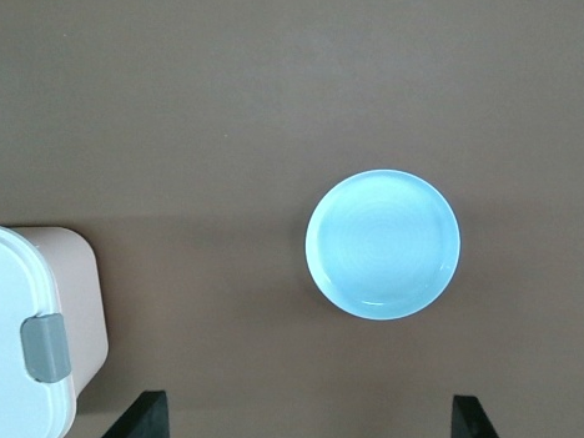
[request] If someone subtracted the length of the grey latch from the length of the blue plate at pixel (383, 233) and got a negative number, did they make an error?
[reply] yes
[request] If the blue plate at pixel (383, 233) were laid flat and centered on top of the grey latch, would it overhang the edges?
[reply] yes
